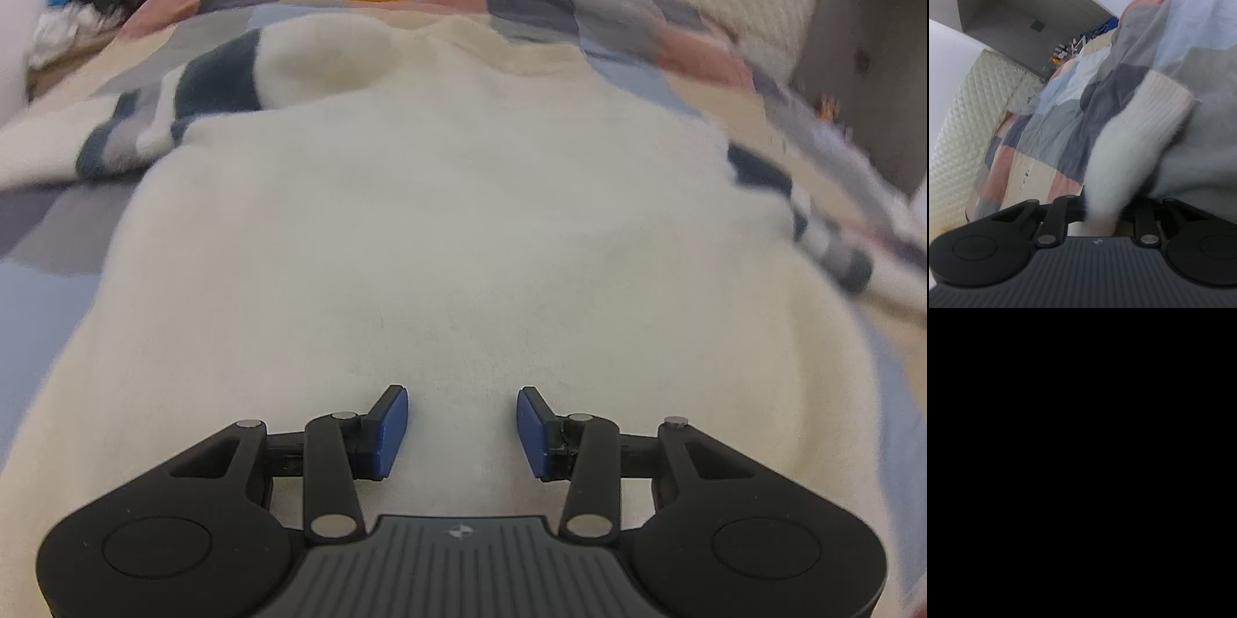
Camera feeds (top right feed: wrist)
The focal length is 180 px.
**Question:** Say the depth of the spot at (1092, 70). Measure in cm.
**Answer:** approximately 38.6 centimeters

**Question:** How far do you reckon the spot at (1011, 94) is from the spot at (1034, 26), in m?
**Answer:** approximately 0.587 meters

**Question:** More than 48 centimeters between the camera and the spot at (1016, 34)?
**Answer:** yep

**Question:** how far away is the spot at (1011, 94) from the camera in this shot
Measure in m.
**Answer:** approximately 1.009 meters

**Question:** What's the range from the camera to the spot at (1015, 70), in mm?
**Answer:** approximately 1007 millimeters

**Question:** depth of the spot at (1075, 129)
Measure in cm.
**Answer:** approximately 31.9 centimeters

